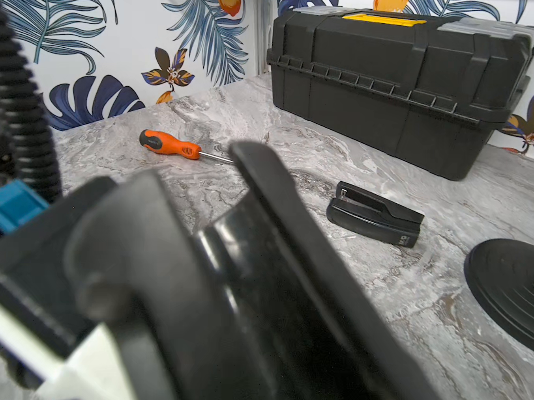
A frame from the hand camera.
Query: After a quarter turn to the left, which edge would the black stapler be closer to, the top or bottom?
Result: Top
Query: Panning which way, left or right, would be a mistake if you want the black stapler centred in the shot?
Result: Left
